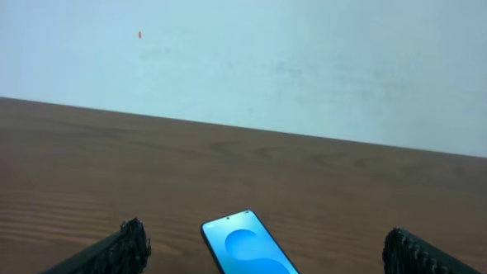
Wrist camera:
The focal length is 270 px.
To get the tool pointing straight at the phone at column 259, row 271, which way do I go and by how much (centimeters)? Round it. left by 1 centimeter, then down by 17 centimeters
How much approach distance remains between the fingertips and the phone at column 259, row 271 (centimeters)? Round it. about 13 centimeters
